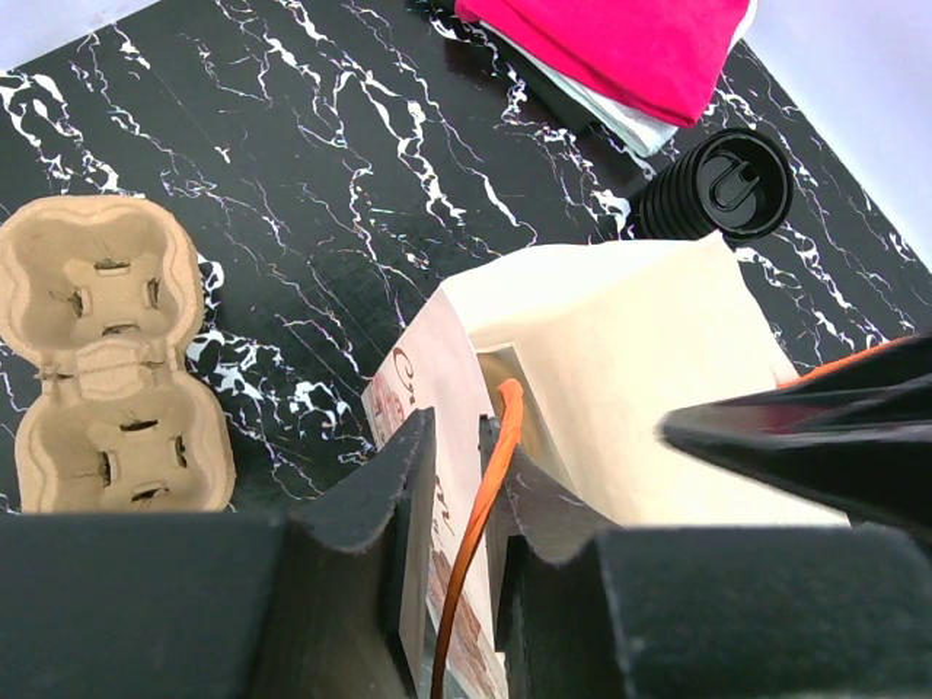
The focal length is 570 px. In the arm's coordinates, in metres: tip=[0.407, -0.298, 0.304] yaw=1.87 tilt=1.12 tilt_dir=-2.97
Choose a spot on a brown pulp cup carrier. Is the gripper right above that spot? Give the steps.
Brown pulp cup carrier: pixel (124, 433)
Going straight down, the gripper lands at: (365, 467)
Gap right in the picture ≈ -0.156 m
Gap up in the picture ≈ 0.016 m
Picture right, in the arm's axes = (cos(yaw), sin(yaw)) = (cos(1.87), sin(1.87)) = (-0.295, 0.956)
Picture up, in the arm's axes = (-sin(yaw), cos(yaw)) = (-0.956, -0.295)
Move = gap right × picture right + gap up × picture up = -0.156 × (-0.295, 0.956) + 0.016 × (-0.956, -0.295) = (0.031, -0.154) m
Goal = tip + move = (0.407, -0.298) + (0.031, -0.154) = (0.438, -0.452) m
Distance to move = √(0.031² + (-0.154)²) = 0.157 m
Lined up (within 0.02 m)? 0.157 ≥ 0.02, so no
